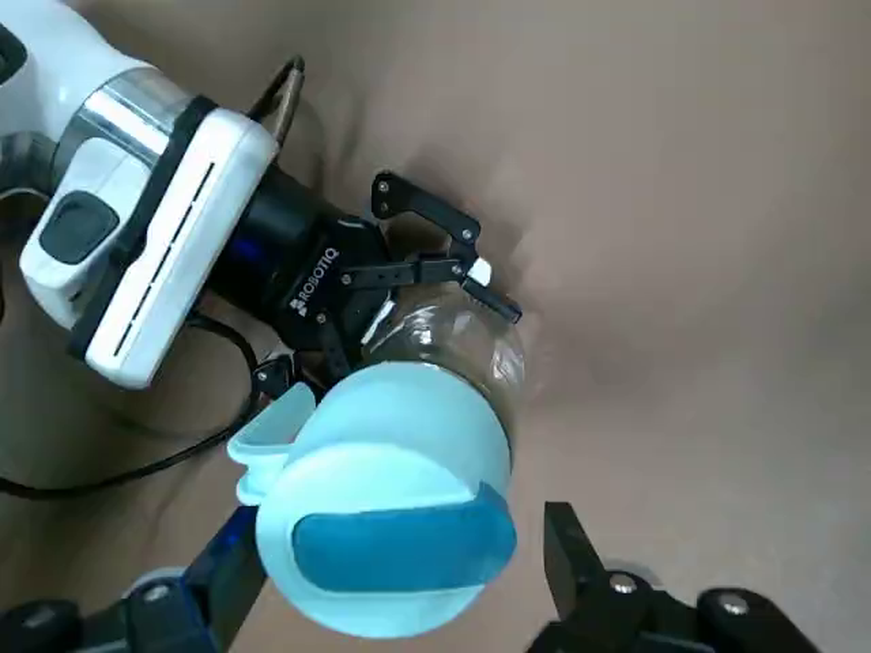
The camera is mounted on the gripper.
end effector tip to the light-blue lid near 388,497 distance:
3.9 centimetres
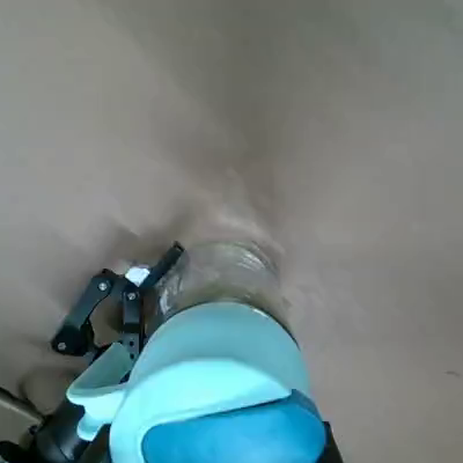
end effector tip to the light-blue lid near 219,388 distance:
4.4 centimetres
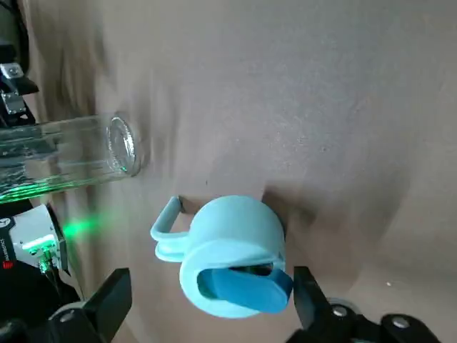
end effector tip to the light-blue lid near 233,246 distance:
2.5 centimetres
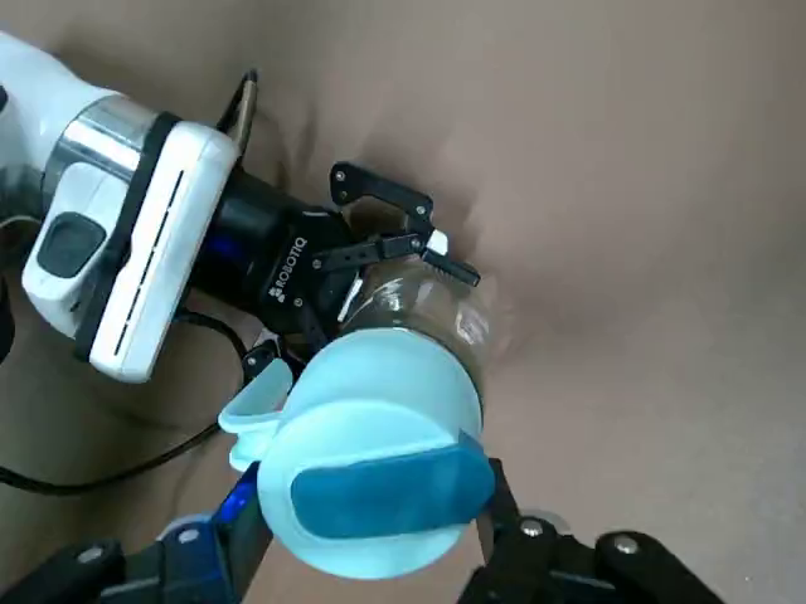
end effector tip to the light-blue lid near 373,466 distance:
3.8 centimetres
